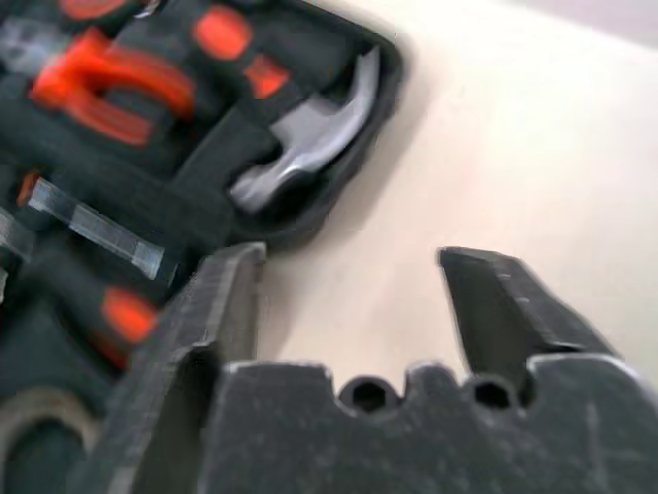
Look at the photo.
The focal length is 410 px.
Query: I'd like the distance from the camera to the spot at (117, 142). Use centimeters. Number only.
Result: 20
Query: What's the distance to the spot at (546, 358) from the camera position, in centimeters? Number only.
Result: 6
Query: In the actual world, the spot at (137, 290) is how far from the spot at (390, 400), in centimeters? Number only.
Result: 14
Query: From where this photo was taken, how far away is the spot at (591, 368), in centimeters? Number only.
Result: 6
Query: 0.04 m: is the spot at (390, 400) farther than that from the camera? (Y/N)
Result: Y
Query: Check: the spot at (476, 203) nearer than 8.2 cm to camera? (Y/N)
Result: N
